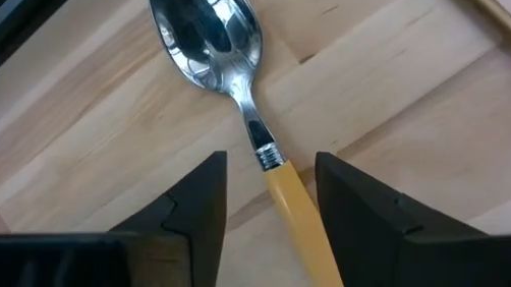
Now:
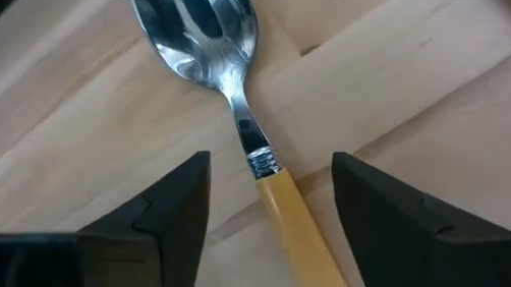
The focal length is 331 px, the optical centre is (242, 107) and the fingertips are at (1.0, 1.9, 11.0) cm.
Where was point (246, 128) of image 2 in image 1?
[255, 128]
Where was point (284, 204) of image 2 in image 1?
[289, 193]
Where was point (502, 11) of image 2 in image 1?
[467, 22]
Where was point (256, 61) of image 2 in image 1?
[261, 69]
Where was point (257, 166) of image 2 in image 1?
[264, 159]
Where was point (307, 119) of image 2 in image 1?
[306, 118]
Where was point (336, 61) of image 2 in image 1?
[329, 67]
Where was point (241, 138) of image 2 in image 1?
[250, 136]
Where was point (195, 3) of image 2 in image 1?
[208, 21]
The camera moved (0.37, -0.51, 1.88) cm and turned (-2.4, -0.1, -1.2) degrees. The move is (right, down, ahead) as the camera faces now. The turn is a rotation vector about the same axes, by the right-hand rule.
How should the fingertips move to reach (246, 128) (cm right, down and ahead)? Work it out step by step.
Match in image 1: (255, 128)
Lens distortion: small
Corrected for the turn = (255, 128) rotated by (2.4, 0.1, 1.2) degrees = (255, 114)
Parallax in y = 114 - 128 = -14 px
Pixels from centre = 114 - 107 = 7 px
Depth = (focal length * move down - pixels from centre * move ahead) / parallax = (331 * (-0.51) - 7 * 1.88) / (-14) = (-168.81 - 13.16) / (-14) = -181.97 / (-14) = 13.0 cm
Right of the camera = (x - centre x) * depth / focal length = (246 - 242) * 13.0 / 331 = 0.2 cm
Down from the camera = (y - centre y) * depth / focal length = (128 - 107) * 13.0 / 331 = 0.8 cm
Offset = (right, down, depth) - fingertips = (0.2, 0.8, 13.0) - (1.0, 1.9, 11.0) = (-0.8, -1.1, 2.0) cm
Between the fingers? no
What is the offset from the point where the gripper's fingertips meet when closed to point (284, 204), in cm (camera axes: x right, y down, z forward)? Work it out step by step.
Match in image 1: (289, 193)
Lens distortion: small
Corrected for the turn = (289, 193) rotated by (2.4, 0.1, 1.2) degrees = (287, 179)
Parallax in y = 179 - 204 = -25 px
Pixels from centre = 179 - 107 = 72 px
Depth = (focal length * move down - pixels from centre * move ahead) / parallax = (331 * (-0.51) - 72 * 1.88) / (-25) = (-168.81 - 135.36) / (-25) = -304.17 / (-25) = 12.2 cm
Right of the camera = (x - centre x) * depth / focal length = (284 - 242) * 12.2 / 331 = 1.5 cm
Down from the camera = (y - centre y) * depth / focal length = (204 - 107) * 12.2 / 331 = 3.6 cm
Offset = (right, down, depth) - fingertips = (1.5, 3.6, 12.2) - (1.0, 1.9, 11.0) = (0.5, 1.7, 1.2) cm
Between the fingers? no
